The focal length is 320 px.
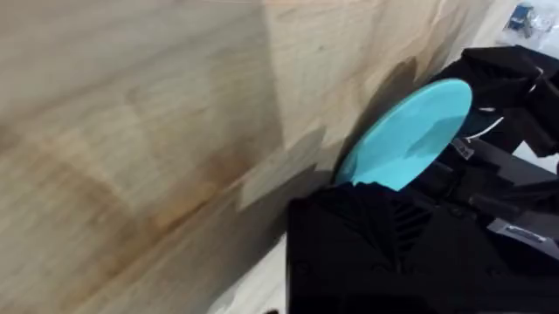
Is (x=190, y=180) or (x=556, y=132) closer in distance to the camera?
(x=190, y=180)

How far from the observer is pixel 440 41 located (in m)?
0.25

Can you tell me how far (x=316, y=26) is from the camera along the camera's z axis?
0.307 feet

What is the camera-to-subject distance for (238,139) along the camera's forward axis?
3.60 inches

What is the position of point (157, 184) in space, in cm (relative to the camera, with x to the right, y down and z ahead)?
(-2.8, 0.6, 7.4)

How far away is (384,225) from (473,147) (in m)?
2.21

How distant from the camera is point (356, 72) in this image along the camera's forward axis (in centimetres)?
14.0

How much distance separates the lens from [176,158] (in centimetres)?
7.4

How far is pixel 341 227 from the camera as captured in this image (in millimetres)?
143

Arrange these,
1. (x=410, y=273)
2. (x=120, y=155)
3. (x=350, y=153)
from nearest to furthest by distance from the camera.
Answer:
(x=120, y=155)
(x=410, y=273)
(x=350, y=153)

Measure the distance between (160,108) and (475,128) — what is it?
5.797 feet

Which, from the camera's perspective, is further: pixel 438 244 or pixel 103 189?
pixel 438 244

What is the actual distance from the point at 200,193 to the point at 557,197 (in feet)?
0.81

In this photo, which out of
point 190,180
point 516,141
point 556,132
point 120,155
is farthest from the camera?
point 516,141

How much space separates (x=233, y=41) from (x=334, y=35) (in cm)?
4.8

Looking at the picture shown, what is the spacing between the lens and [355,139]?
0.656 ft

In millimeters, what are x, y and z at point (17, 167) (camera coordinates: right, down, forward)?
(-38, 1, 47)

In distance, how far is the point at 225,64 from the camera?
7.1 cm

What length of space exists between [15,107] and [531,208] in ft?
0.91

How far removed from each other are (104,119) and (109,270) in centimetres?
4.1

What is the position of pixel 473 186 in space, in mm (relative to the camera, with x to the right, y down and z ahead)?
(307, 41, 496)

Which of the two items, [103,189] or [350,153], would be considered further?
[350,153]

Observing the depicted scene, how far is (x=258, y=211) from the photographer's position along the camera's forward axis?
0.430 ft
